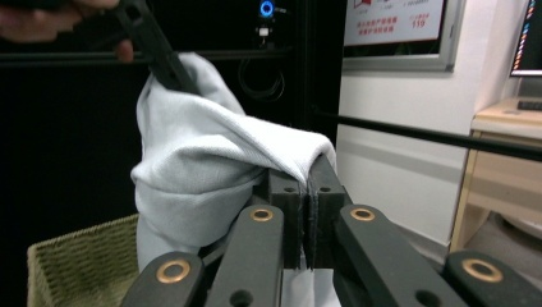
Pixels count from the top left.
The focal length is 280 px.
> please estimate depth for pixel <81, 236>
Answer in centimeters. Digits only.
42.8
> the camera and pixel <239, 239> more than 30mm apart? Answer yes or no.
yes
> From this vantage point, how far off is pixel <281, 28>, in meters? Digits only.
1.384
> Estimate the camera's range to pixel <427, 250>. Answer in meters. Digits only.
1.480
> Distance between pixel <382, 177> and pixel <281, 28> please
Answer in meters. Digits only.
0.973
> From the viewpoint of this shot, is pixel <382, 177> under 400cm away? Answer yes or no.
yes
